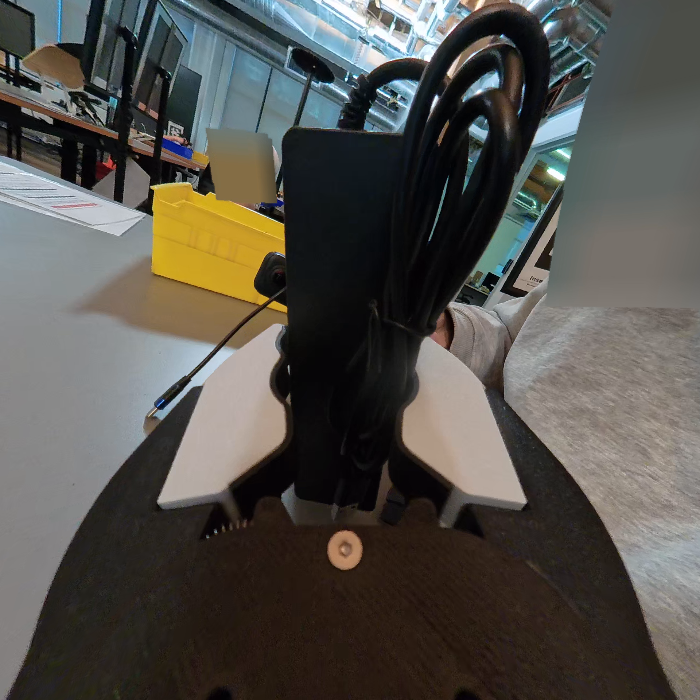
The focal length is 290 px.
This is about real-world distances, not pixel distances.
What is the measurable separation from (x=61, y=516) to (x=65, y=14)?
25.071 ft

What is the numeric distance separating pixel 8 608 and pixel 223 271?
0.353m

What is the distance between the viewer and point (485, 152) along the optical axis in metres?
0.066

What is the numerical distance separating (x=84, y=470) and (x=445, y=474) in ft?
0.595

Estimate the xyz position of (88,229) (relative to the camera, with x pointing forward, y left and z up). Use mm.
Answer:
(421, 376, 173)

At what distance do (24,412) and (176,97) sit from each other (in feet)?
20.193

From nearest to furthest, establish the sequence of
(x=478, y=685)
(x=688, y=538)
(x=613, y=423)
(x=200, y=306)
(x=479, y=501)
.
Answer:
(x=478, y=685) < (x=479, y=501) < (x=688, y=538) < (x=613, y=423) < (x=200, y=306)

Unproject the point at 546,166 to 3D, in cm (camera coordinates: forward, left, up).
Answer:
(361.9, -242.0, 226.7)

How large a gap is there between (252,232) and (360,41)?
16.997 feet

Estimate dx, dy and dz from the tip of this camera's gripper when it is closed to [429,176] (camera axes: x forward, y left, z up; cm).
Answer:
(-7.0, -2.2, 3.5)

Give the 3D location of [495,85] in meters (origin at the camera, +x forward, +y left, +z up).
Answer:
(2.746, -1.362, 2.477)

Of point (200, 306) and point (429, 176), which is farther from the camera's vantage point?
point (200, 306)

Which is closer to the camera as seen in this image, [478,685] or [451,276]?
[478,685]

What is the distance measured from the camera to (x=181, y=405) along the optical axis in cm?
8.4

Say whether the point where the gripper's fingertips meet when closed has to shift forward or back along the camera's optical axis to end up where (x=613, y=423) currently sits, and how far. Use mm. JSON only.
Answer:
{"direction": "forward", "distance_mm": 72}

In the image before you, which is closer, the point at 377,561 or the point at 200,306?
the point at 377,561

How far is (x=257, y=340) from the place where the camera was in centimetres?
11.4

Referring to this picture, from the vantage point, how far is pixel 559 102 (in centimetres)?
306.8

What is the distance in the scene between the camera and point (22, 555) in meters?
0.115

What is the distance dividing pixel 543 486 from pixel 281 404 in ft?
0.219

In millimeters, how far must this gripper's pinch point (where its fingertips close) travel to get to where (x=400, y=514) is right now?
138

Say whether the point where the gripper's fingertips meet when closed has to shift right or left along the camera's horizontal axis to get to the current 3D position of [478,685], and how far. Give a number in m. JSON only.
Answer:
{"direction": "right", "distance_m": 0.018}

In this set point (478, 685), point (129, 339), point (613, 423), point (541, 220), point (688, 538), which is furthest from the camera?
point (541, 220)

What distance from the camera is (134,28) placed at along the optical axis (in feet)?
2.823

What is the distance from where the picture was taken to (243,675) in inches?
1.50

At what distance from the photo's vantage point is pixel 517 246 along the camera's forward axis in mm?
4723

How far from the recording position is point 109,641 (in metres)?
0.041
